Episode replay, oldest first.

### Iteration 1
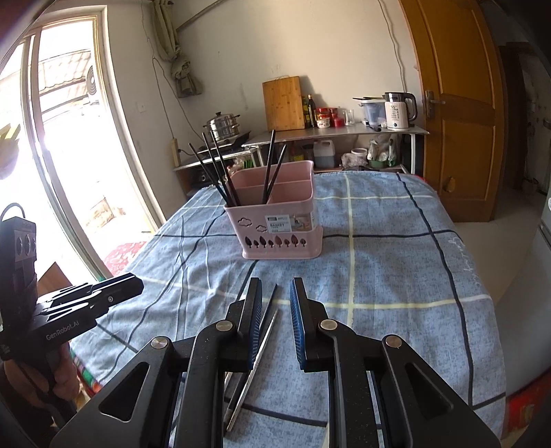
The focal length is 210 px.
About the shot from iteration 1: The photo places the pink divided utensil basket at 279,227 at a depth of 34.1 centimeters.
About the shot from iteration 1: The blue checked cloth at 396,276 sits 27.0 centimeters from the camera.

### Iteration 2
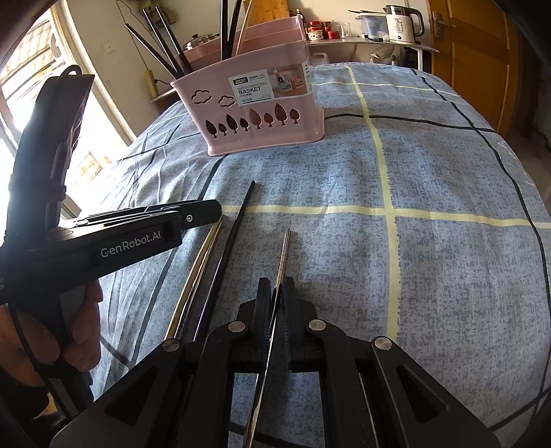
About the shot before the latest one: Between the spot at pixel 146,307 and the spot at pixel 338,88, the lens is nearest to the spot at pixel 146,307.
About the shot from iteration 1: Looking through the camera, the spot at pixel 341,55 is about 112.0 centimeters away.
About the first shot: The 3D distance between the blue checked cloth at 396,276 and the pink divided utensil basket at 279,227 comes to 19.9 centimeters.
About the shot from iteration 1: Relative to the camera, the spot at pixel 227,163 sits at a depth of 154.9 centimeters.
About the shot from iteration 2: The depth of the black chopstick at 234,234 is 16.0 centimeters.
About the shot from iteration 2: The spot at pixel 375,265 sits 11.7 centimeters from the camera.
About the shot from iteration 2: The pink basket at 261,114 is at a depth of 19.6 centimeters.
